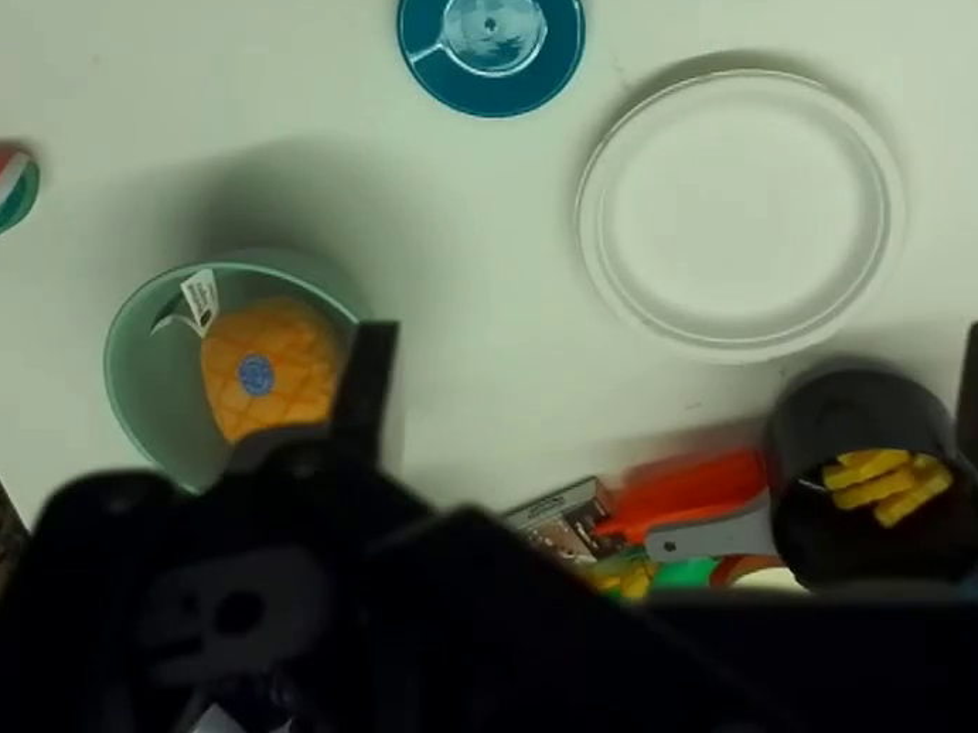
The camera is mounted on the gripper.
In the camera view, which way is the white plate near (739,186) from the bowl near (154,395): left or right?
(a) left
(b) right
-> (b) right
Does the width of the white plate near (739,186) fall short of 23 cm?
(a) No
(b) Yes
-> (b) Yes
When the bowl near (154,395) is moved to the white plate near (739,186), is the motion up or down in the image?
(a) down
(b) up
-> (b) up
